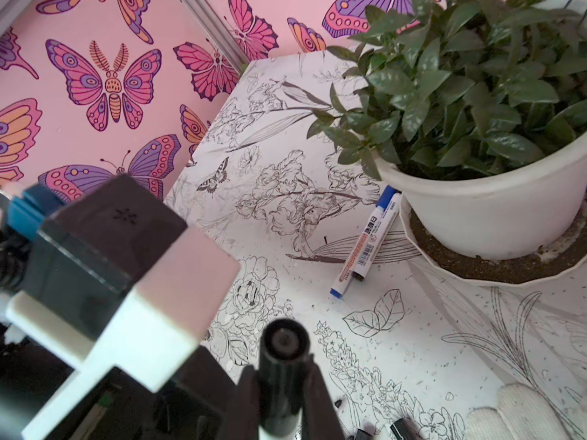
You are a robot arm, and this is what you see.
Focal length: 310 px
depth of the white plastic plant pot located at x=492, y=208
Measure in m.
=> 0.217
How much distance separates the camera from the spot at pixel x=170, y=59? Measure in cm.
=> 69.2
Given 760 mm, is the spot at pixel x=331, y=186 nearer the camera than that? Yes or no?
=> yes
